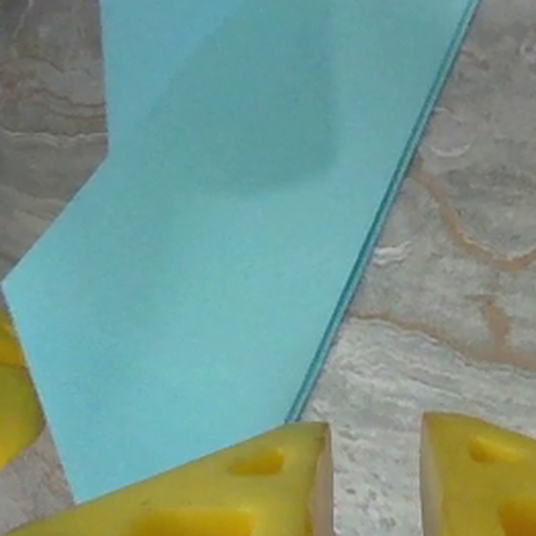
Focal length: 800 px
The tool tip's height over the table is 1.2 in.
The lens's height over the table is 3.9 in.
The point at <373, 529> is 0.0 in above the table.
